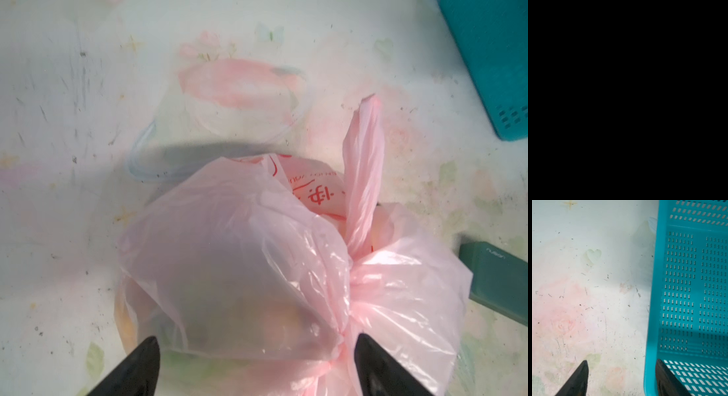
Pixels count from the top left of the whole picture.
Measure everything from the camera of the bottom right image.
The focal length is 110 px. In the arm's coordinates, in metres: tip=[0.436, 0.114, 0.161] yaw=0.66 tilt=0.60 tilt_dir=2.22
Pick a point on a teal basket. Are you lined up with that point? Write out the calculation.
Teal basket: at (653, 301)
Where the gripper would land if it went straight down: (618, 336)
Gap right in the image ≈ 0.046 m
Gap up in the image ≈ 0.056 m
Image right, in the arm's axes = (cos(yaw), sin(yaw)) = (cos(0.66), sin(0.66)) = (0.790, 0.613)
Image up, in the arm's axes = (-sin(yaw), cos(yaw)) = (-0.613, 0.790)
Move = gap right × image right + gap up × image up = 0.046 × (0.790, 0.613) + 0.056 × (-0.613, 0.790) = (0.002, 0.072) m
Goal = tip + move = (0.436, 0.114) + (0.002, 0.072) = (0.438, 0.186) m
Distance to move = √(0.002² + 0.072²) = 0.072 m
Lined up (within 0.02 m)? 0.072 ≥ 0.02, so no
